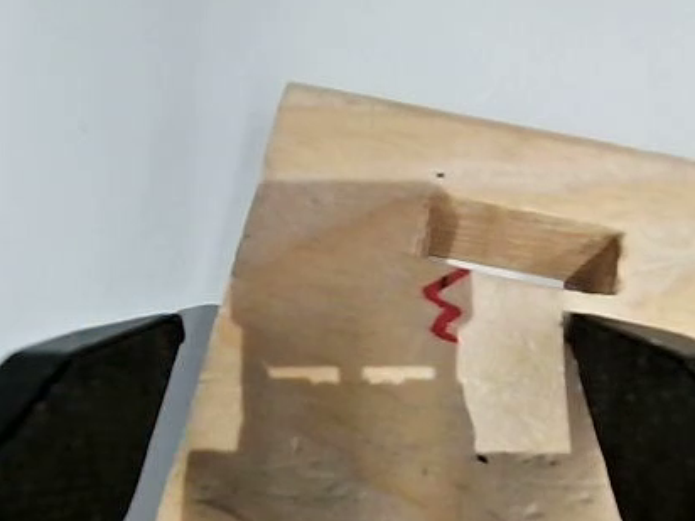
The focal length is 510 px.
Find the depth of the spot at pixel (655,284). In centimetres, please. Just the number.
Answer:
10.1
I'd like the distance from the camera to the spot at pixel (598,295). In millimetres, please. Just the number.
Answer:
101
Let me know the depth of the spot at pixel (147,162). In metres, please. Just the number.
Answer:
0.131
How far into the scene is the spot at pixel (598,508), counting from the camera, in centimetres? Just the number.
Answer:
8.8
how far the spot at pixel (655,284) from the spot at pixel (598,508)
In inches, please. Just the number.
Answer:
1.8
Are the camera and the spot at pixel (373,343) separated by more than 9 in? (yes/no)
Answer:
no
